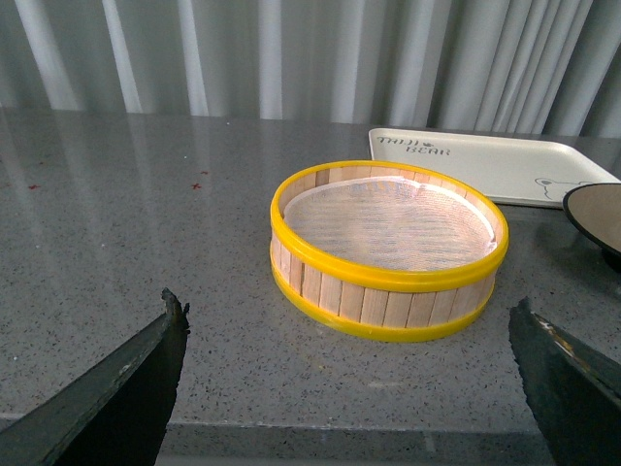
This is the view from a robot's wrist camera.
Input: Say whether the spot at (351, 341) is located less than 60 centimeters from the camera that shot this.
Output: yes
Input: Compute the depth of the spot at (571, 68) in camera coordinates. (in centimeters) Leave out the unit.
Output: 74
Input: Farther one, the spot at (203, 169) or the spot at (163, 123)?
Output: spot at (163, 123)
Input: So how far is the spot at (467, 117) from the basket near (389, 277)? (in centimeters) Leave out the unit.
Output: 62
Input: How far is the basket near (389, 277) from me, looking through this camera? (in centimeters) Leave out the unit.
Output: 27
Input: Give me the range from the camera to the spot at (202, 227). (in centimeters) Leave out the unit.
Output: 44
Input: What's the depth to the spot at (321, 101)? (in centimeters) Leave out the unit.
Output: 79
